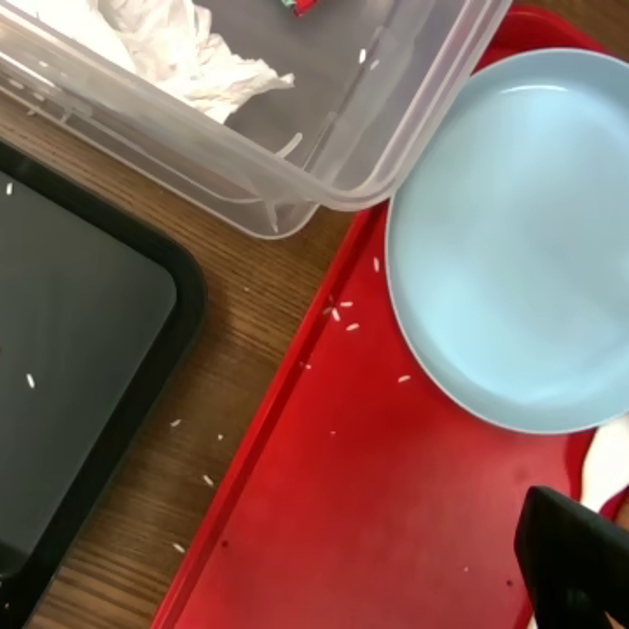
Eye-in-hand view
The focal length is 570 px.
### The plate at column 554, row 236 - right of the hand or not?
Yep

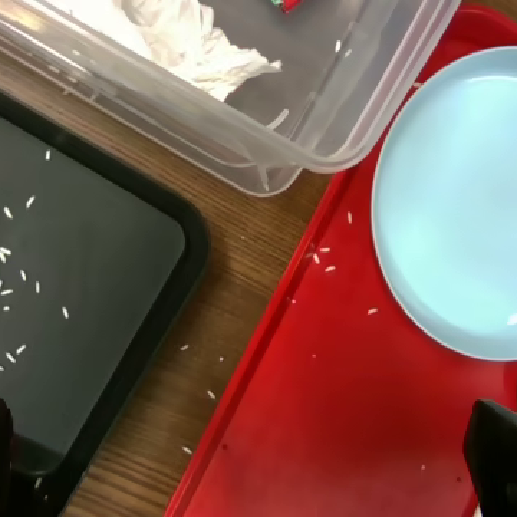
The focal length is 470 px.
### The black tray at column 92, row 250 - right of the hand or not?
Nope

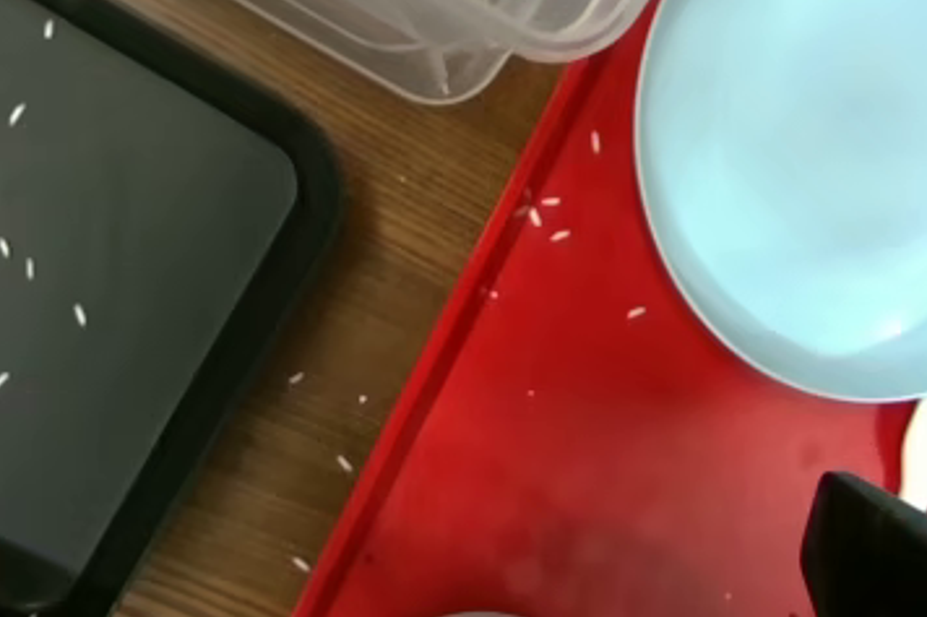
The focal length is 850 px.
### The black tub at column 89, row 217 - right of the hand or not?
Nope

